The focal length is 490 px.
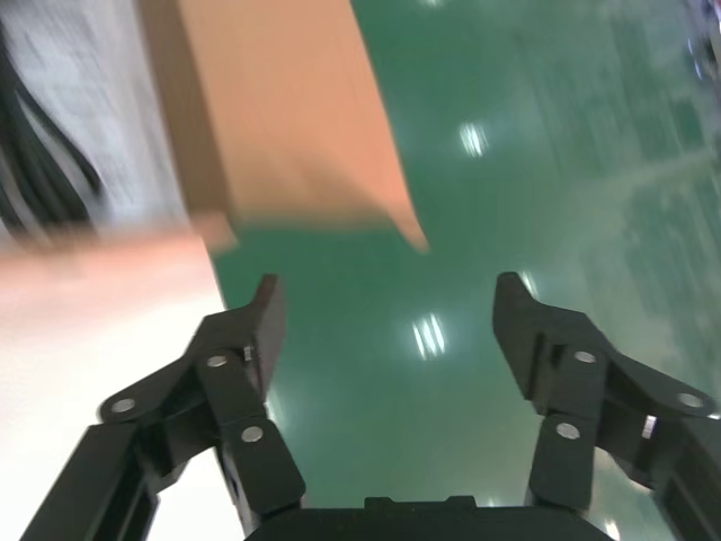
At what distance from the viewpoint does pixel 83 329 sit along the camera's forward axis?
0.274 meters

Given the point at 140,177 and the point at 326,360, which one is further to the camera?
the point at 326,360

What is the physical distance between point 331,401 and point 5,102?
0.923ft

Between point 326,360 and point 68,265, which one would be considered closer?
point 68,265

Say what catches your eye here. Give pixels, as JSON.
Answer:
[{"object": "box", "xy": [266, 113]}]

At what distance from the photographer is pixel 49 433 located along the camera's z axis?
0.833ft

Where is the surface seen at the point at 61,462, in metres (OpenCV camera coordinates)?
(-0.155, 0.100, 0.253)

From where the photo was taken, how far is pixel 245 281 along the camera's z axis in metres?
0.353

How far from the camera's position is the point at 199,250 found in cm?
33.0

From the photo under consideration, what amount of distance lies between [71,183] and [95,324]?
3.18 inches

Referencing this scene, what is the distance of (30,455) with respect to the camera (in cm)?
24.7

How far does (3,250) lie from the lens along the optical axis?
9.25 inches

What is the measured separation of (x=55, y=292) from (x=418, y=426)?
313 millimetres

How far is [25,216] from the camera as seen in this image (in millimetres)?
237

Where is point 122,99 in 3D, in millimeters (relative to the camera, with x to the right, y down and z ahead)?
(-143, -103, 296)

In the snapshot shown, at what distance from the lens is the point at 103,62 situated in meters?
0.298

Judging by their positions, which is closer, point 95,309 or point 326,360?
point 95,309
